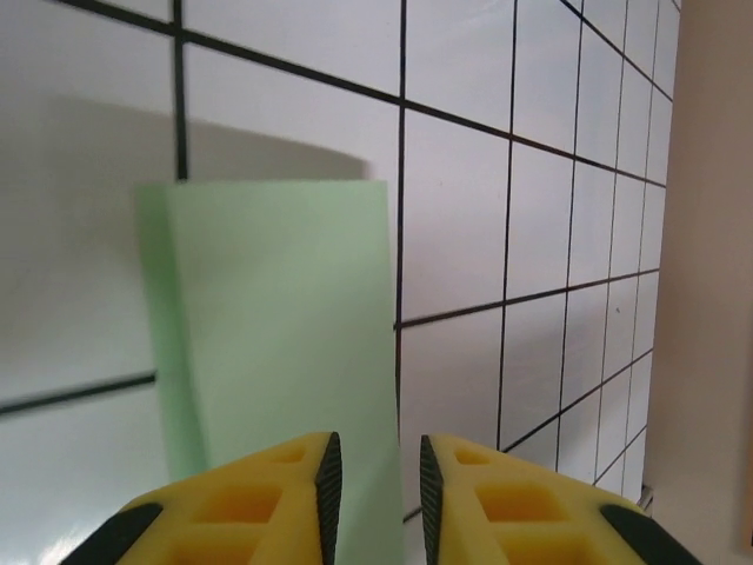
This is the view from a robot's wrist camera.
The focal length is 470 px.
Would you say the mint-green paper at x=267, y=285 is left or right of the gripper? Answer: Left, no doubt.
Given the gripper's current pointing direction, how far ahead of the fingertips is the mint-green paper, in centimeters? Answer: Approximately 7.6 cm.
